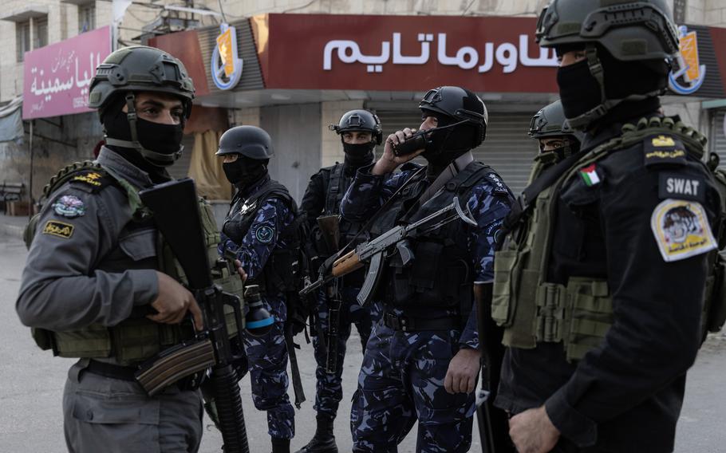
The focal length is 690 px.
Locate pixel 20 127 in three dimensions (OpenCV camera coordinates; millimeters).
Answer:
(-8061, -2337, 16156)

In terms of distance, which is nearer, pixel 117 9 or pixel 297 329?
pixel 297 329

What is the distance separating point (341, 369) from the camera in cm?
453

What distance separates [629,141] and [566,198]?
0.63 feet

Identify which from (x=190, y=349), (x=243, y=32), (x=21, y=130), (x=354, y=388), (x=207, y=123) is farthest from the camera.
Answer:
(x=21, y=130)

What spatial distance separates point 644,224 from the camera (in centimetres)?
149

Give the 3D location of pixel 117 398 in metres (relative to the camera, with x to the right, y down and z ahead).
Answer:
(-0.74, 0.52, 2.06)

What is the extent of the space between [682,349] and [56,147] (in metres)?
18.8

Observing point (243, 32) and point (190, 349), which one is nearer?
point (190, 349)

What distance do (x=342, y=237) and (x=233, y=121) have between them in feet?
27.3

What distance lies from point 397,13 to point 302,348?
5956mm

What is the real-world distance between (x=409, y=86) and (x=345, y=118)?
4777mm

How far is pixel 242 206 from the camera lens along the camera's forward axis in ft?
13.8

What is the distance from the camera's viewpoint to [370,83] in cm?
966

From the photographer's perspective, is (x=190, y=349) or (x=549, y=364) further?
(x=190, y=349)

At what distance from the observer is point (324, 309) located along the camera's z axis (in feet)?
15.3

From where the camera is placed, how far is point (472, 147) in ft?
10.6

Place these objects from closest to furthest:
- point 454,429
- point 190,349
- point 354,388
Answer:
point 190,349 < point 454,429 < point 354,388

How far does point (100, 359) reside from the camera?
208 centimetres

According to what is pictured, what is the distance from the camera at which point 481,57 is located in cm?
953

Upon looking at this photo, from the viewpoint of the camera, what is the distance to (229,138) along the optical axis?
4.25 m

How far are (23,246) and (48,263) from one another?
41.9 feet

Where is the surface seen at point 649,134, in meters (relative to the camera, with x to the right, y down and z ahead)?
(0.67, -0.21, 1.60)
